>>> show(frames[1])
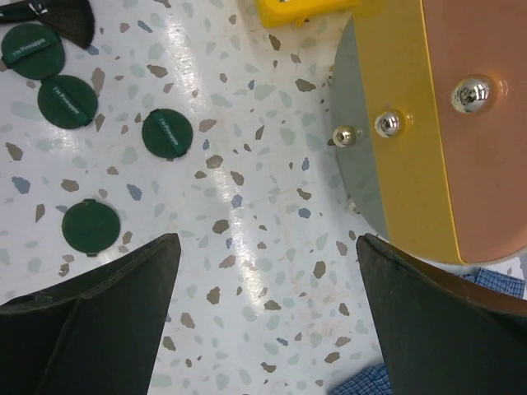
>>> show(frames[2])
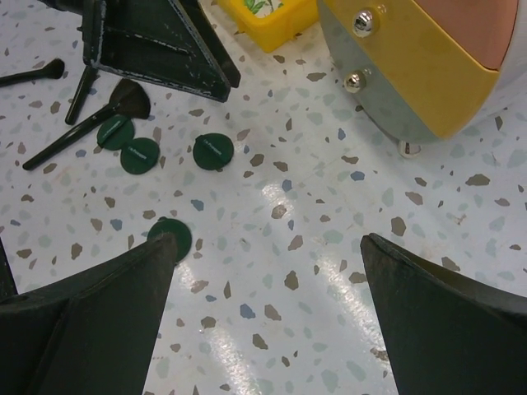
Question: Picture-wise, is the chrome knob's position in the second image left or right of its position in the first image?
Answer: left

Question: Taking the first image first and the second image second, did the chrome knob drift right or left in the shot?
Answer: left

